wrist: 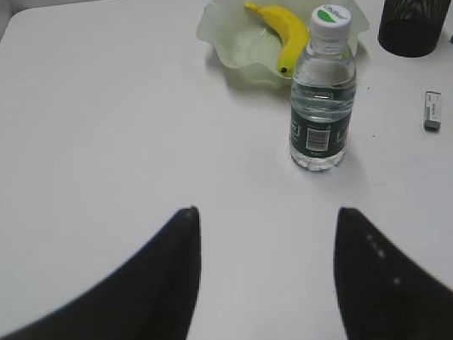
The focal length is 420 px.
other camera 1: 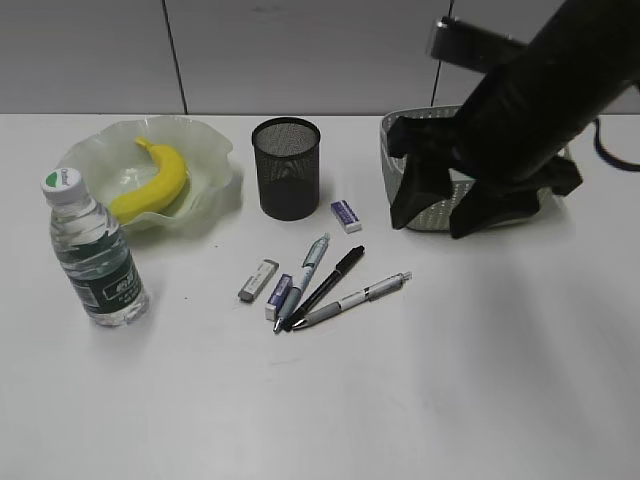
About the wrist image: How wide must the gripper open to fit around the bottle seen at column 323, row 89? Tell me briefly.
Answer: I'd say 5.5 cm.
